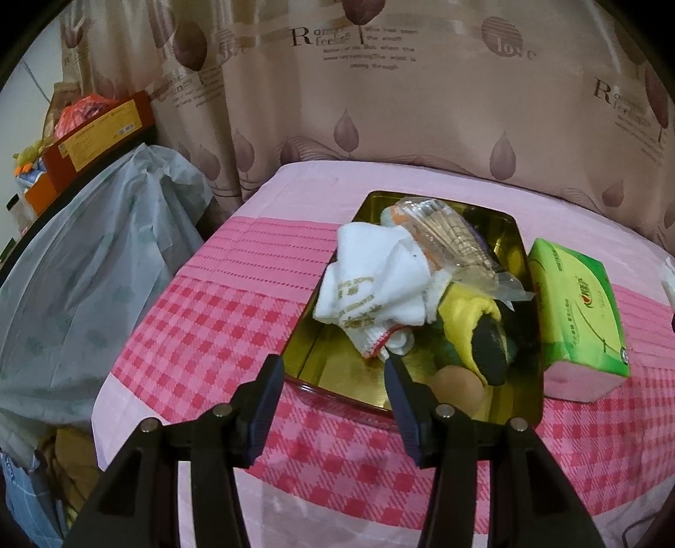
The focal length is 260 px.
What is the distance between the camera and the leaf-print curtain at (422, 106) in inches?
Approximately 12.9 in

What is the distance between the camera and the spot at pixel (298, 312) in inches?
Approximately 9.7 in

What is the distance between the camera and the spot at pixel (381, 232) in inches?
Approximately 7.5 in

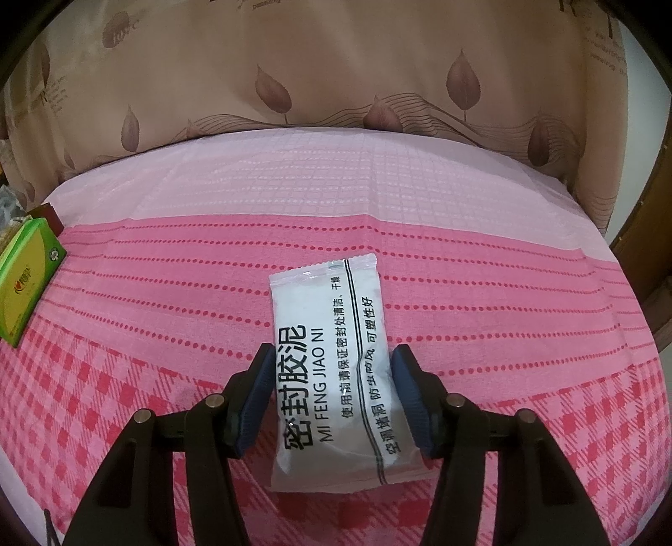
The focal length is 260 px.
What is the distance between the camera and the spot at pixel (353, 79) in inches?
Approximately 9.8 in

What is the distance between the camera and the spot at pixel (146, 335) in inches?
Approximately 4.9 in

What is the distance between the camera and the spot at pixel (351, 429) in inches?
Approximately 3.5 in

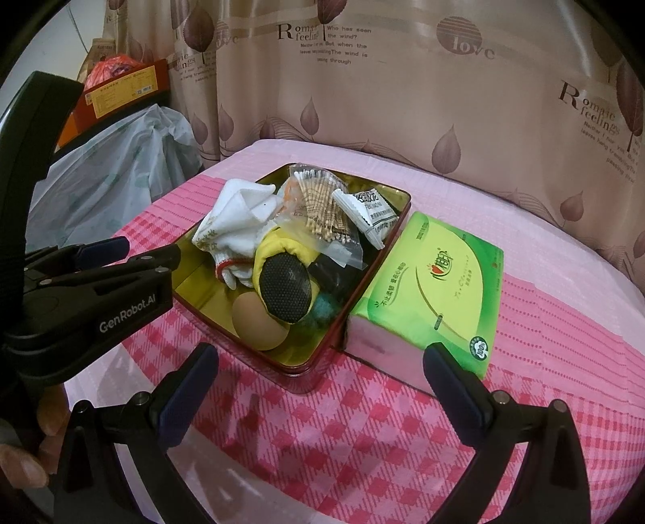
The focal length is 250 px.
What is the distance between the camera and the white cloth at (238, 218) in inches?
Approximately 7.3 in

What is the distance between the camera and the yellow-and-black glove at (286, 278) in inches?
Approximately 6.7 in

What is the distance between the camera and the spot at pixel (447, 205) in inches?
Approximately 13.3 in

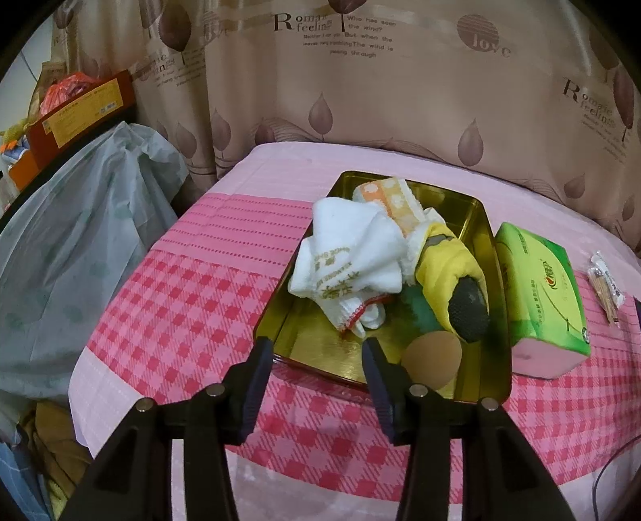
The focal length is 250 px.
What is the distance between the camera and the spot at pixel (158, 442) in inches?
Approximately 1.9 in

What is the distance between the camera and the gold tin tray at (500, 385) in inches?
Approximately 4.6 in

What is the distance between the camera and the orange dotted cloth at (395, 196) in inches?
Approximately 9.1 in

